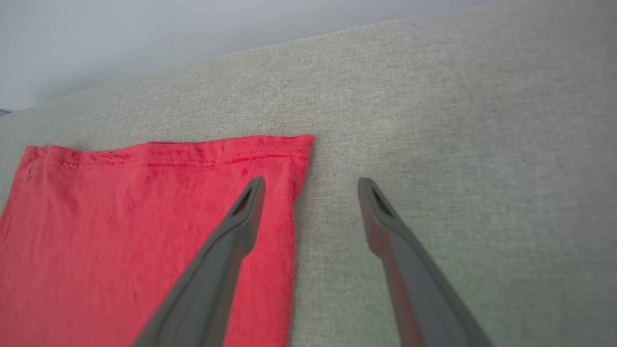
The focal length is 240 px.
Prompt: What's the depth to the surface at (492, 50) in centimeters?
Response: 15.6 cm

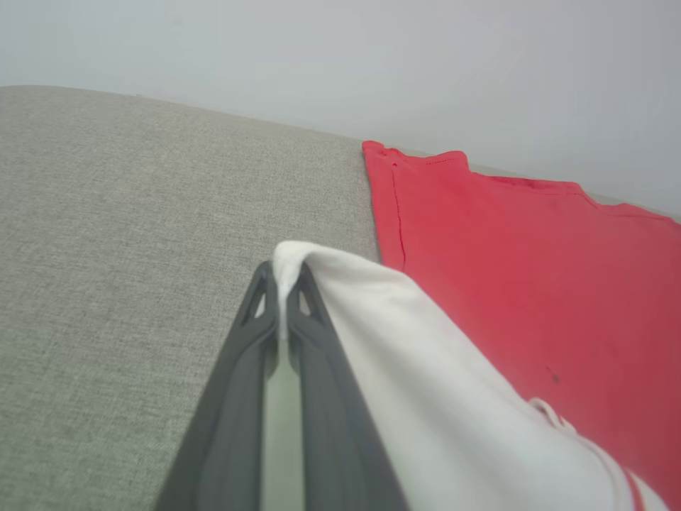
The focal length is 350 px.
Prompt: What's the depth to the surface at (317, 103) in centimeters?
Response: 50.9 cm

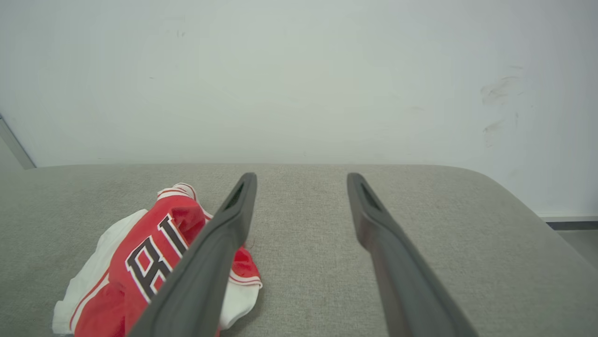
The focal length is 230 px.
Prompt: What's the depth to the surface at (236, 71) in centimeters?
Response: 53.6 cm

